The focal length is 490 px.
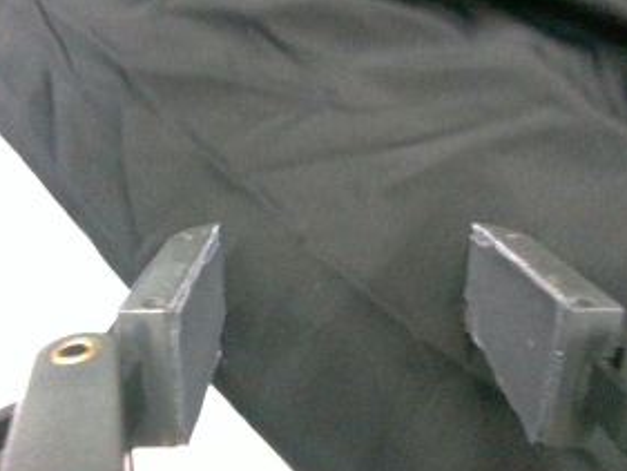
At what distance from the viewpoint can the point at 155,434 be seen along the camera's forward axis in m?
0.067

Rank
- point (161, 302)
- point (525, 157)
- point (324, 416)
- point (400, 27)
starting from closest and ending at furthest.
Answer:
point (161, 302) → point (324, 416) → point (525, 157) → point (400, 27)

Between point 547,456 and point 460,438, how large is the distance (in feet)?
0.067

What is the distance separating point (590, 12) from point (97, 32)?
141 millimetres

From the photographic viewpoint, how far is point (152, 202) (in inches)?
4.45

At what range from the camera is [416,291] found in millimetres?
99

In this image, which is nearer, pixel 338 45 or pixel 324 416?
pixel 324 416

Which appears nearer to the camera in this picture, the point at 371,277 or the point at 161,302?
the point at 161,302

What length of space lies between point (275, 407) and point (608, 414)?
5.7 centimetres

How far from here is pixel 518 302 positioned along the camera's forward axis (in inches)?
3.12

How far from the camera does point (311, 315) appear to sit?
0.319 ft

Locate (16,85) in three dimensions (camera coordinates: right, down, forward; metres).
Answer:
(-0.083, -0.042, 0.132)

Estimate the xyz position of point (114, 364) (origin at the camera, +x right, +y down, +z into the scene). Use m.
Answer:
(-0.026, 0.017, 0.063)

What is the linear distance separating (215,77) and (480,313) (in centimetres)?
9.1

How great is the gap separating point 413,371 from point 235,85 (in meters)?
0.087

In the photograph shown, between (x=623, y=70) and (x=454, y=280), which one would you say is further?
(x=623, y=70)

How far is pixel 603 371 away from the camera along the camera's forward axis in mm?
67

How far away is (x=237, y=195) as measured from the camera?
0.114 meters

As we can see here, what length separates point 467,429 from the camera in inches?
3.70

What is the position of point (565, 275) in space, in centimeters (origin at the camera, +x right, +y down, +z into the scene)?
(4.0, 0.6, 7.6)

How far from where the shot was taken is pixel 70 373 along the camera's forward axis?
0.061 m

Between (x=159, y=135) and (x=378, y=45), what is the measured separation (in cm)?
6.8

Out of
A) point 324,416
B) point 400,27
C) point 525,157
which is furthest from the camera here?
point 400,27
